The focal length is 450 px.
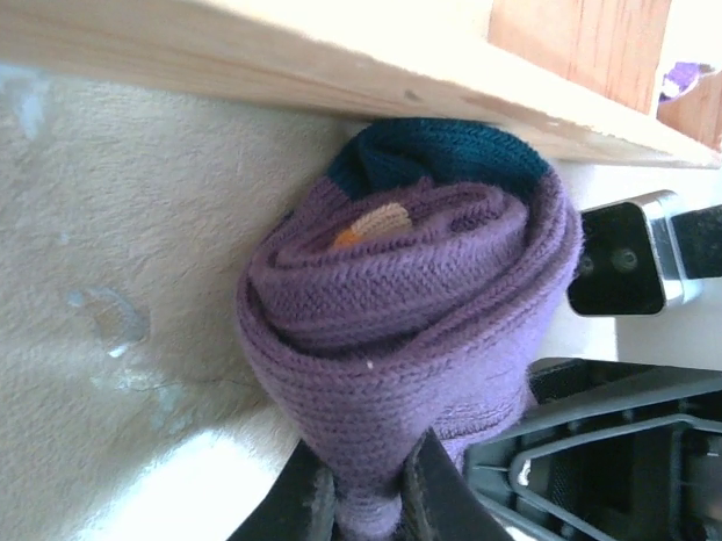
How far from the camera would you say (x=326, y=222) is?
0.292 ft

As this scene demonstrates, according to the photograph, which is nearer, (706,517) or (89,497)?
(89,497)

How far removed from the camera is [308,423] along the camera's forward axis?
0.064 m

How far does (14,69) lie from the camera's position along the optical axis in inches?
2.44

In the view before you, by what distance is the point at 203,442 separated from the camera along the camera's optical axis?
95 mm

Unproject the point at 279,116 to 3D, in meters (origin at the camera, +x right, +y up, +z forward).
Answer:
(-0.017, 0.032, 0.092)

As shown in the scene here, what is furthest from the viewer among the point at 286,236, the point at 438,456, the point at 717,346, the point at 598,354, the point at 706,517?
the point at 598,354

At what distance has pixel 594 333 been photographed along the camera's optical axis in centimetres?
26.9

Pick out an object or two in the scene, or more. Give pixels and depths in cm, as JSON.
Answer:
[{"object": "purple sock", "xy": [410, 307], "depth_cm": 6.8}]

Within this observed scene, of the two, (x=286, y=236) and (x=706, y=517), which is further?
(x=706, y=517)

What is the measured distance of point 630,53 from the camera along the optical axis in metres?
0.105

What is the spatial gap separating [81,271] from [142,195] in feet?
0.052

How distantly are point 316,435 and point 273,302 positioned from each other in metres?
0.021

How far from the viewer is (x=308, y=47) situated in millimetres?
40

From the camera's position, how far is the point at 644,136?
0.102 meters

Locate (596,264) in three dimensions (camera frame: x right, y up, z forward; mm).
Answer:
(89, 2, 171)

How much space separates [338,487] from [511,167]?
0.208ft

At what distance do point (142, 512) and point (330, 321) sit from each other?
0.059 meters
